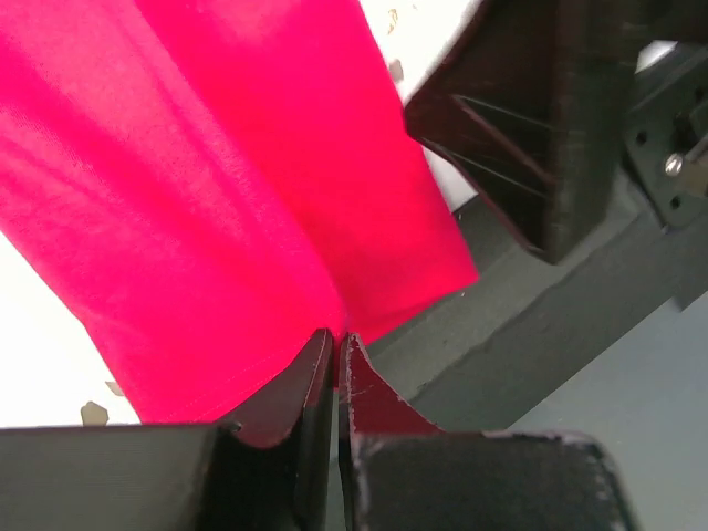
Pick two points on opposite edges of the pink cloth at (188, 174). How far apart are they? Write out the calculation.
Actual size ~ 17.8 cm
Edges: (19, 249), (392, 84)
Size in the image = sqrt((392 - 19)**2 + (249 - 84)**2) = 408 px
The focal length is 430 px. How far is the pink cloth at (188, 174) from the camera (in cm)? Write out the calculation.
Distance = focal length * actual size / size in the image = 430 * 17.8 / 408 = 18.8 cm
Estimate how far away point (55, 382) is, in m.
0.195
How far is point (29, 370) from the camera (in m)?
0.192
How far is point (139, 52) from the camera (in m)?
0.178
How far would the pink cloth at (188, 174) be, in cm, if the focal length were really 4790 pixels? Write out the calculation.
Distance = focal length * actual size / size in the image = 4790 * 17.8 / 408 = 209.0 cm
